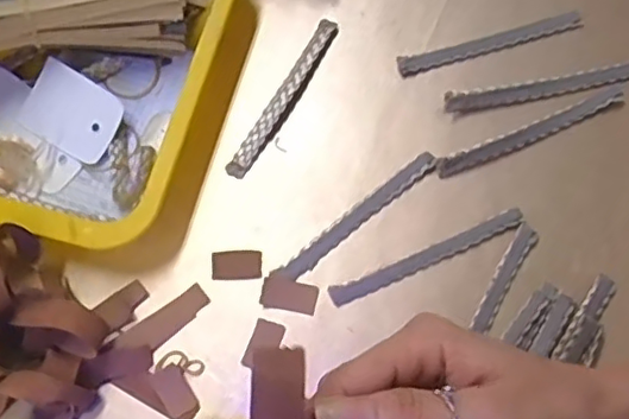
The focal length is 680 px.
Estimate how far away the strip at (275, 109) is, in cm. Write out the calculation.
Edges: (334, 22), (233, 177)
True span ~ 13.3 cm
Span in the image = sqrt((334 - 233)**2 + (177 - 22)**2) = 185 px
Distance = focal length * true span / span in the image = 680 * 13.3 / 185 = 48.9 cm
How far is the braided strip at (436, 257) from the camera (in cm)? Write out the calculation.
Edges: (331, 299), (521, 217)
True span ~ 14.0 cm
Span in the image = sqrt((521 - 331)**2 + (299 - 217)**2) = 207 px
Distance = focal length * true span / span in the image = 680 * 14.0 / 207 = 46.0 cm
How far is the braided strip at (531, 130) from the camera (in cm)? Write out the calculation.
Edges: (437, 173), (624, 94)
True span ~ 14.3 cm
Span in the image = sqrt((624 - 437)**2 + (173 - 94)**2) = 203 px
Distance = focal length * true span / span in the image = 680 * 14.3 / 203 = 47.9 cm
